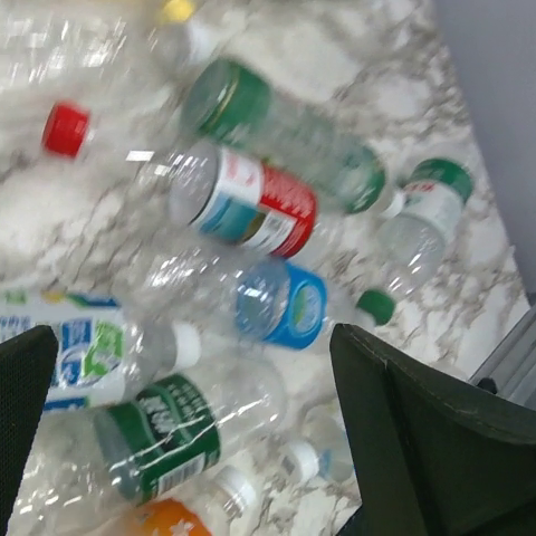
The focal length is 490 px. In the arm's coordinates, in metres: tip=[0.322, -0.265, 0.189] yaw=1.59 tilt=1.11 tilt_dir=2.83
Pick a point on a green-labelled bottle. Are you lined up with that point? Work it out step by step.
Green-labelled bottle: pixel (168, 430)
Spot straight below the gripper: (70, 335)
Gap right in the picture ≈ 0.060 m
Gap up in the picture ≈ -0.054 m
Picture right, in the arm's axes = (cos(yaw), sin(yaw)) = (cos(1.59), sin(1.59)) = (-0.019, 1.000)
Picture up, in the arm's axes = (-sin(yaw), cos(yaw)) = (-1.000, -0.019)
Move = gap right × picture right + gap up × picture up = 0.060 × (-0.019, 1.000) + (-0.054) × (-1.000, -0.019) = (0.053, 0.061) m
Goal = tip + move = (0.322, -0.265) + (0.053, 0.061) = (0.375, -0.204) m
Distance to move = √(0.053² + 0.061²) = 0.081 m
Lined up (within 0.02 m)? 0.081 ≥ 0.02, so no
